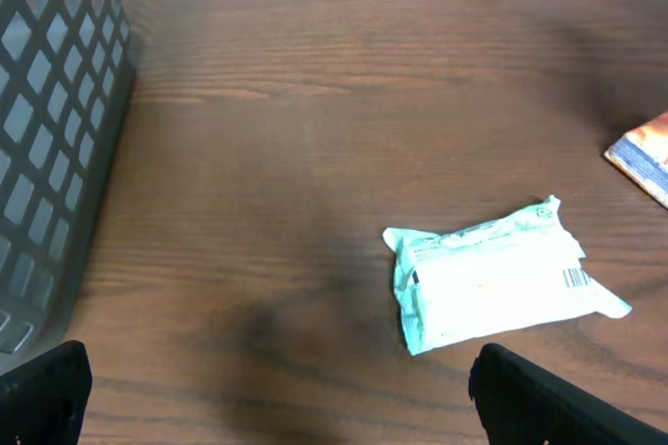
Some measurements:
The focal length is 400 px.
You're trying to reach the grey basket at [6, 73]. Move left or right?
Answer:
Left, that's it.
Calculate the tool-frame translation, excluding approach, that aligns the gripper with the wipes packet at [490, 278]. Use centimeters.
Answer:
Go 12.7 centimeters right and 6.3 centimeters down.
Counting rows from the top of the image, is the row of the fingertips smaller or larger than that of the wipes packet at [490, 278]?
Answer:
The row number is larger for the fingertips.
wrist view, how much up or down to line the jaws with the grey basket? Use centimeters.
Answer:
Around 5.2 centimeters up, I think.
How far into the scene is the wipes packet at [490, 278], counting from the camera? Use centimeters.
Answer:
Close to 23.9 centimeters.
